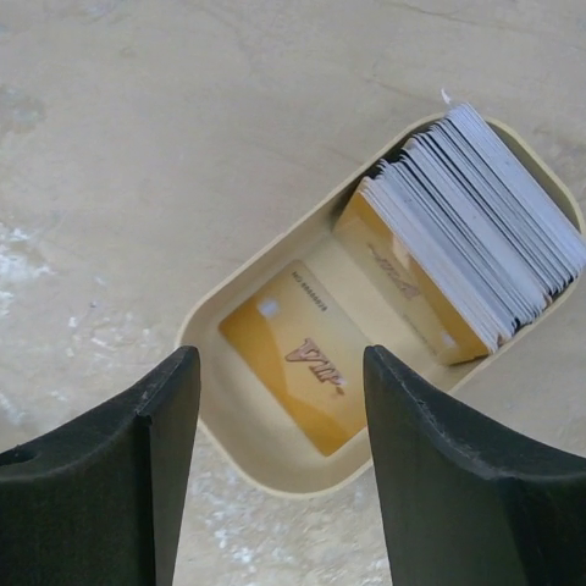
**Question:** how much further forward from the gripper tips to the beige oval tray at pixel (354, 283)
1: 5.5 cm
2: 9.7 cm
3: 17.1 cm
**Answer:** 2

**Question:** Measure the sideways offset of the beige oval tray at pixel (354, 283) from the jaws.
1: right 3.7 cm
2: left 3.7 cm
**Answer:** 1

